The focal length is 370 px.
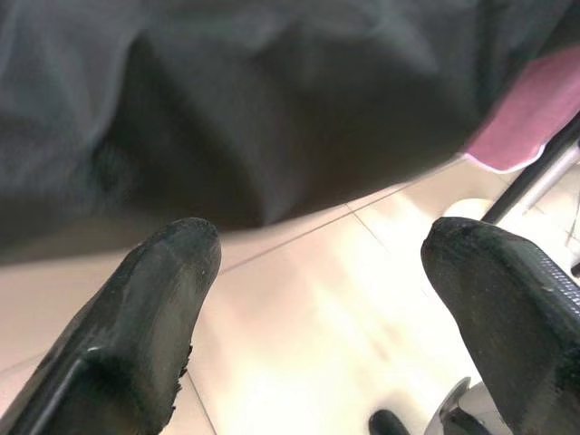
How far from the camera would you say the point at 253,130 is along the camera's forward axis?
14.0 cm

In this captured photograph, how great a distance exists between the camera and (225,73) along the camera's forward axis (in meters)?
0.13

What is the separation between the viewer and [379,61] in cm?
17.3

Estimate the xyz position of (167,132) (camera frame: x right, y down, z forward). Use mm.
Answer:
(-40, -27, 118)

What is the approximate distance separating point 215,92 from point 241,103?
0.01 meters

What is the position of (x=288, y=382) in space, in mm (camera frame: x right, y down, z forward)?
(-9, 350, 779)

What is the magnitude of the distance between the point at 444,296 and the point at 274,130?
0.290ft

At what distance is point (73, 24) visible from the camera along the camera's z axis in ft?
0.41

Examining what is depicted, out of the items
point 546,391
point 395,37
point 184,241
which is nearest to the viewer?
point 546,391

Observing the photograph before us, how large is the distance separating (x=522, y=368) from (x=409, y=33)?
0.543ft

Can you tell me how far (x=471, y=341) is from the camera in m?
0.08

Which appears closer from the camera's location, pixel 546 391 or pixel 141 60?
pixel 546 391

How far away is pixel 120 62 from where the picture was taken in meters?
0.12

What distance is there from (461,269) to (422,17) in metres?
0.15

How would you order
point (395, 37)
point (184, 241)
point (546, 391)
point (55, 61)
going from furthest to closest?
point (395, 37) → point (55, 61) → point (184, 241) → point (546, 391)

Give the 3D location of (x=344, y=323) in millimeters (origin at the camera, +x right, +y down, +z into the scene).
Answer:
(120, 246, 859)

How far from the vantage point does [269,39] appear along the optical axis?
5.97 inches

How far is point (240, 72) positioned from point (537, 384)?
0.415 feet

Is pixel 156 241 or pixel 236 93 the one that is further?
pixel 236 93

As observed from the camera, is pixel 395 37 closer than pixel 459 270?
No

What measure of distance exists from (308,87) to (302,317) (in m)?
0.76

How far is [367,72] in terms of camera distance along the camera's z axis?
0.17 meters

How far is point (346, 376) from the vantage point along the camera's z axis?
79.9 centimetres
